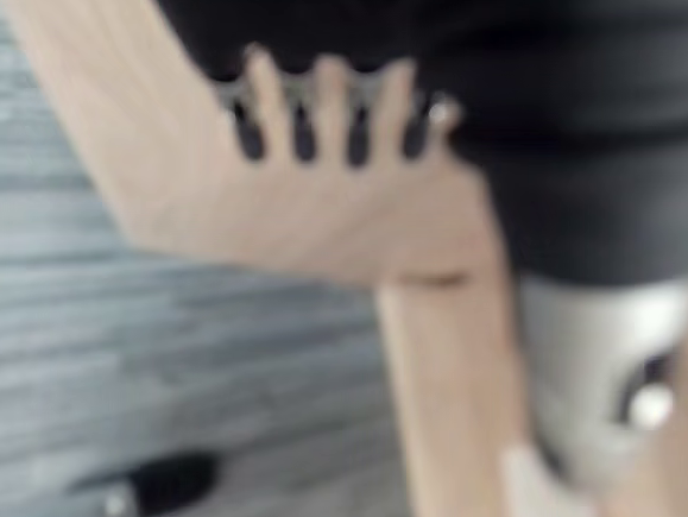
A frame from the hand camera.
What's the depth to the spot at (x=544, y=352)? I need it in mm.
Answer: 138
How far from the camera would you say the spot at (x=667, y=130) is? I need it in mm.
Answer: 71
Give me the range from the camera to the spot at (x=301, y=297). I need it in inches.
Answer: 23.1
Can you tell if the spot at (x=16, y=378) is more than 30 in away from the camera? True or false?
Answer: False.
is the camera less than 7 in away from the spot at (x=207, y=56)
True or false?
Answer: True.
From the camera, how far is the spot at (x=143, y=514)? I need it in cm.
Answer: 50.3
